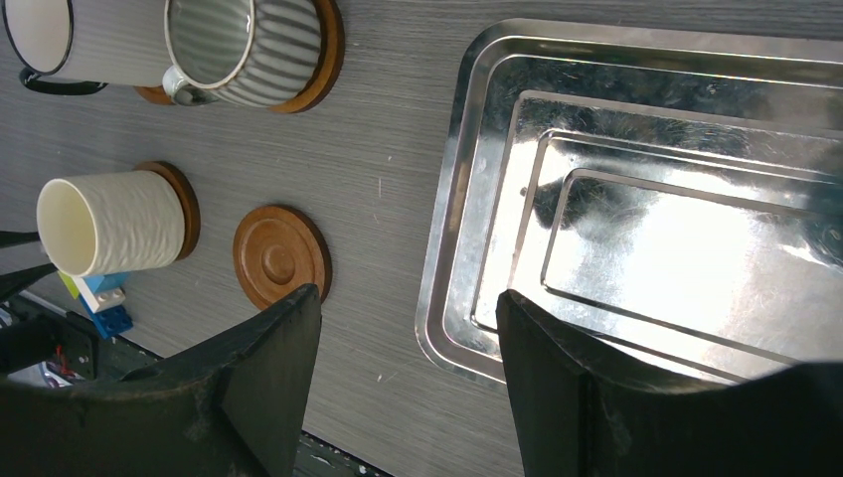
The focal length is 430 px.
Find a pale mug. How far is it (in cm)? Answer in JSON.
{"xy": [247, 70], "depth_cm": 28.0}
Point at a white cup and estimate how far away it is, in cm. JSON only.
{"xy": [109, 214], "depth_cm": 37.6}
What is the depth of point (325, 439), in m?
0.433
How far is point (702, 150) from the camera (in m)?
0.252
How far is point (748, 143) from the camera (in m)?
0.242
